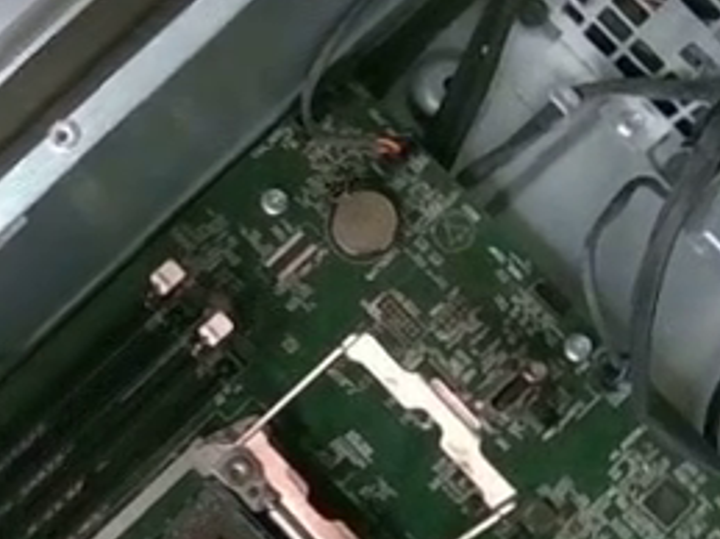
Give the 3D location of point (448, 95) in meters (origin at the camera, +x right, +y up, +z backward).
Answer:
(0.027, 0.054, -0.356)

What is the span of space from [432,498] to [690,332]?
3.84 inches

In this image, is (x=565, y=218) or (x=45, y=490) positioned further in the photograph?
(x=565, y=218)

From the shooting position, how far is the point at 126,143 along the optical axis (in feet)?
0.786

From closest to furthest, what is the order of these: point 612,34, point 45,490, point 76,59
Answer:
point 76,59 → point 45,490 → point 612,34

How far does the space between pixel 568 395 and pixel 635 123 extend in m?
0.090

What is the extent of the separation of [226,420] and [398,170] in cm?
9.2

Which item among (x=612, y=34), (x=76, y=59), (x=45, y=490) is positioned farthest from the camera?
(x=612, y=34)

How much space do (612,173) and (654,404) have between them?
0.248 ft

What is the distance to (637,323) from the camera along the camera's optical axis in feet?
0.974

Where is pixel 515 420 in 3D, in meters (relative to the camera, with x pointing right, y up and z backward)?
(0.046, -0.046, -0.335)

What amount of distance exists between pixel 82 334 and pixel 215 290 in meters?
0.042

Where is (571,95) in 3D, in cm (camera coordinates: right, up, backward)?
(6.5, 5.4, -36.1)

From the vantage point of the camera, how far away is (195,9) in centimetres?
18.9

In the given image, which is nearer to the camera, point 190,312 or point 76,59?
point 76,59

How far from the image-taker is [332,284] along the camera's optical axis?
0.335 meters

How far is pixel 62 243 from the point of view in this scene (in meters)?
0.264

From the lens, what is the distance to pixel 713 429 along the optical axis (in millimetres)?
343

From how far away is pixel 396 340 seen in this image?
0.335 m

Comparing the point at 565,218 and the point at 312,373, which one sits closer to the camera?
the point at 312,373

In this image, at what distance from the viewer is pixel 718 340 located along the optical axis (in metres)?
0.356

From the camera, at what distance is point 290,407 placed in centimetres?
32.9

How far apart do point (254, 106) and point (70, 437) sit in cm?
11.1
